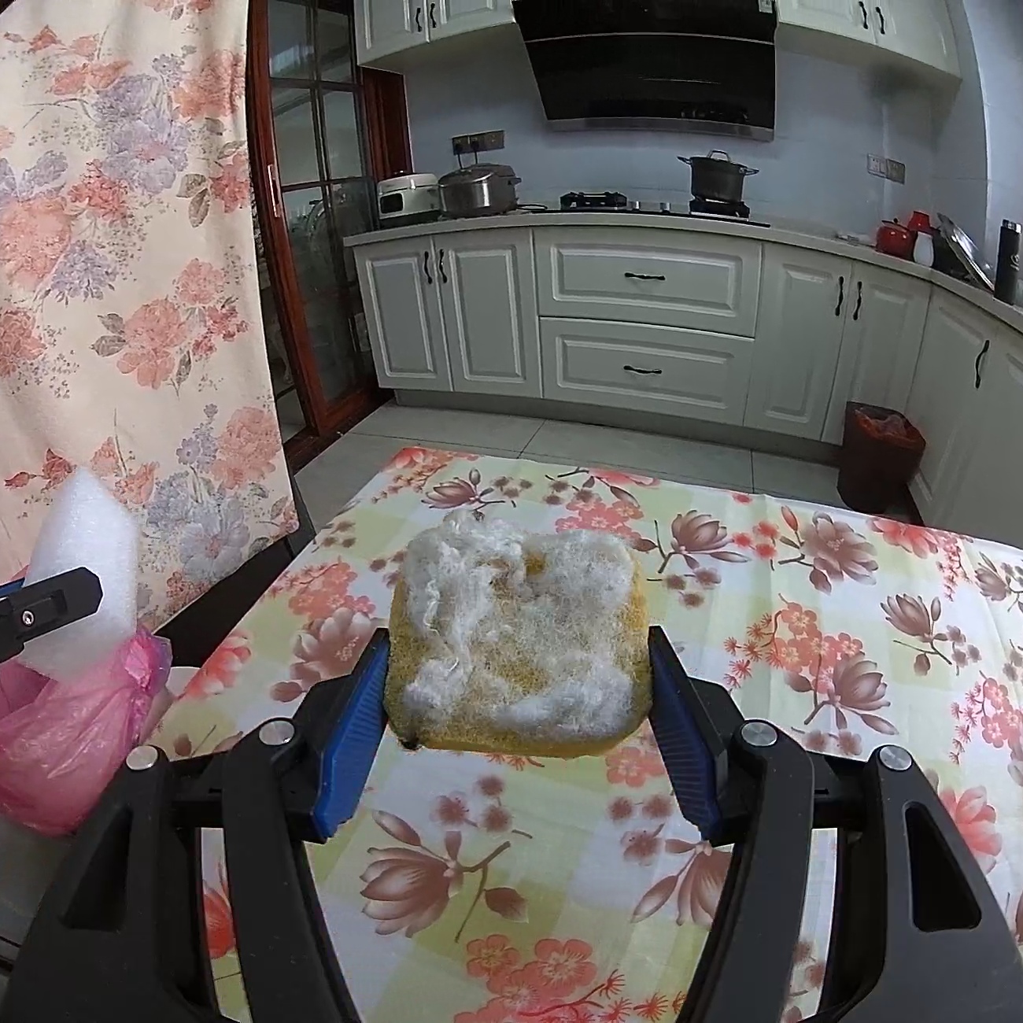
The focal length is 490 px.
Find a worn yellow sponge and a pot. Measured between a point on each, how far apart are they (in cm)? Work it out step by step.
Worn yellow sponge: pixel (518, 637), depth ≈ 9.7 cm
Pot: pixel (483, 190), depth ≈ 146.4 cm
Difference across the image ≈ 122.9 cm
Depth difference = 146.4 − 9.7 = 136.7 cm
Straight-line distance = √(difference across the image² + depth difference²) = √(122.9² + 136.7²) = 183.8 cm
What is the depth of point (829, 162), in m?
1.19
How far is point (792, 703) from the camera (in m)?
0.24
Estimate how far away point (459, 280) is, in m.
1.59
